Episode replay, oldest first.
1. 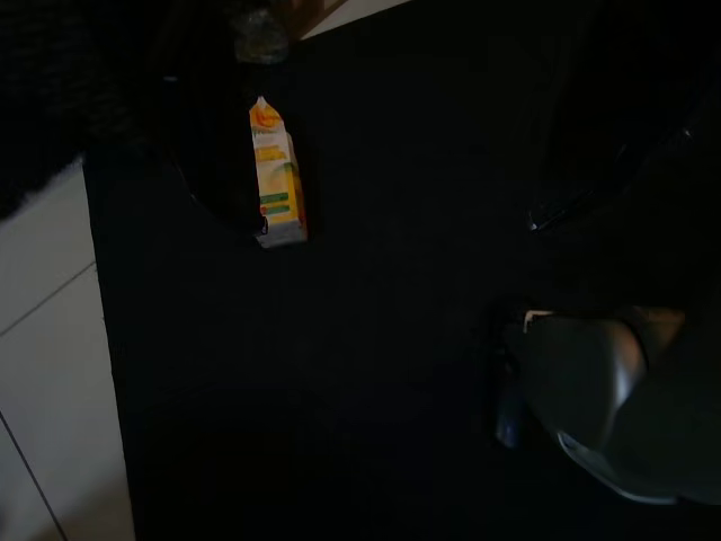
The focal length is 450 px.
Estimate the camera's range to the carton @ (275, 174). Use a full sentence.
Along the camera's viewing axis, the carton @ (275, 174) is 615 millimeters out.
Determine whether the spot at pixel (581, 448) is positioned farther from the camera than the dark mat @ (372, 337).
nope
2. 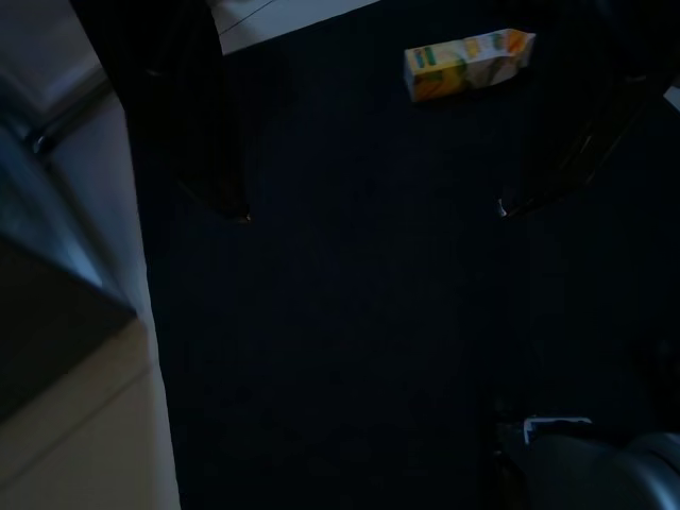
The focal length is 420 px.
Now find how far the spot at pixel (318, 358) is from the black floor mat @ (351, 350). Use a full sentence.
The direct distance between the black floor mat @ (351, 350) and the spot at pixel (318, 358) works out to 54 millimeters.
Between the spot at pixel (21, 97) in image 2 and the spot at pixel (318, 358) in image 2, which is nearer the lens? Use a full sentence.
The spot at pixel (318, 358) in image 2 and the spot at pixel (21, 97) in image 2 differ in depth, and the closer of them is the spot at pixel (318, 358) in image 2.
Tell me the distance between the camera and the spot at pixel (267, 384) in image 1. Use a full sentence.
The spot at pixel (267, 384) in image 1 has a depth from the camera of 599 millimeters.
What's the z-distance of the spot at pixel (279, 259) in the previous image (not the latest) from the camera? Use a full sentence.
The camera sees the spot at pixel (279, 259) in the previous image (not the latest) at a depth of 658 millimeters.
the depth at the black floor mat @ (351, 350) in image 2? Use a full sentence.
Looking through the camera, the black floor mat @ (351, 350) in image 2 is about 654 millimeters away.
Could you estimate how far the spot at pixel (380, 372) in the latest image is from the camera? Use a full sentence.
Looking through the camera, the spot at pixel (380, 372) in the latest image is about 630 millimeters away.
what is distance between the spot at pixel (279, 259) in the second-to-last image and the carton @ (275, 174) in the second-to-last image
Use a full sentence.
A straight line from the spot at pixel (279, 259) in the second-to-last image to the carton @ (275, 174) in the second-to-last image would be 124 millimeters long.
